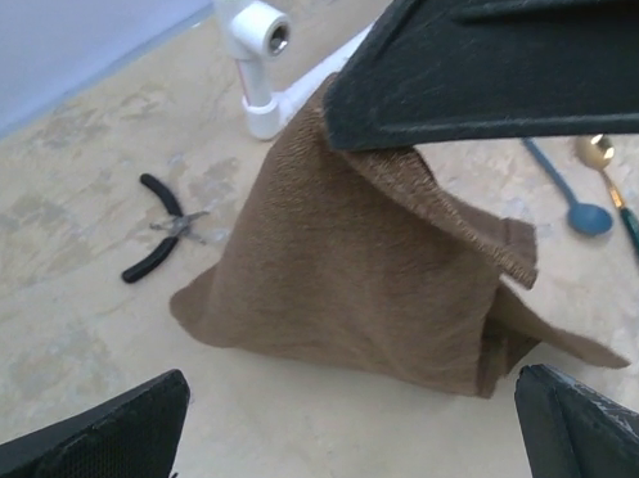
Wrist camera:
distance left right from fingers to the pliers at pixel (178, 226)?
Left: 0.187 m
Tool tip moves 0.16 m along its heading. Still short of the pliers at pixel (178, 226) afterwards? (yes/no)
Yes
